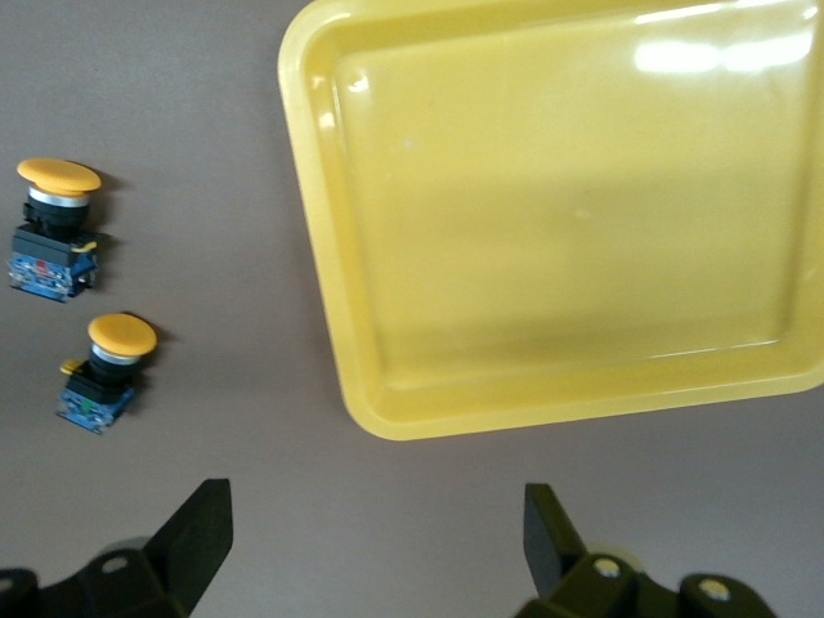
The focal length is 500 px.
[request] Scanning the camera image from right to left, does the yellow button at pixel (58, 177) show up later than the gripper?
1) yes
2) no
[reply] 1
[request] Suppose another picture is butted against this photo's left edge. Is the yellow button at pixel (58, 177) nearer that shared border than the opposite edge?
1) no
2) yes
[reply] 2
